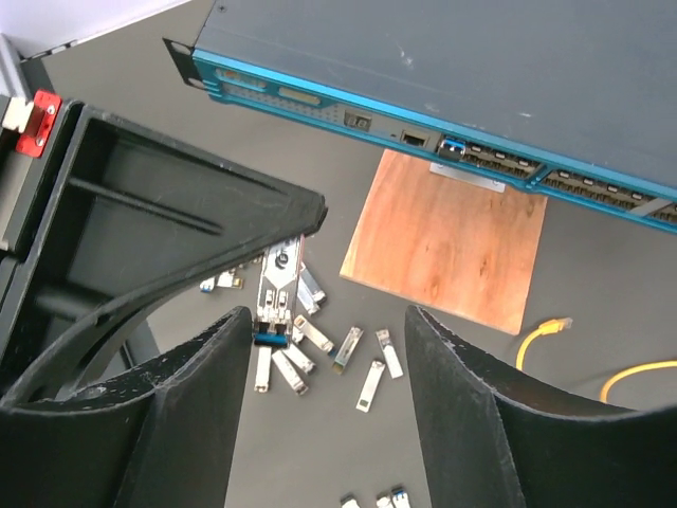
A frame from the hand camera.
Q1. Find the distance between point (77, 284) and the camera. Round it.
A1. Depth: 14 cm.

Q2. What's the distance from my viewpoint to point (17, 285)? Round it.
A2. The depth is 12 cm.

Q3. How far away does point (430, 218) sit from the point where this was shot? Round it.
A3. That's 52 cm.

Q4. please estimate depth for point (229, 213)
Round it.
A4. It's about 14 cm away.

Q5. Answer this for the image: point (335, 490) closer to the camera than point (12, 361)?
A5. Nope.

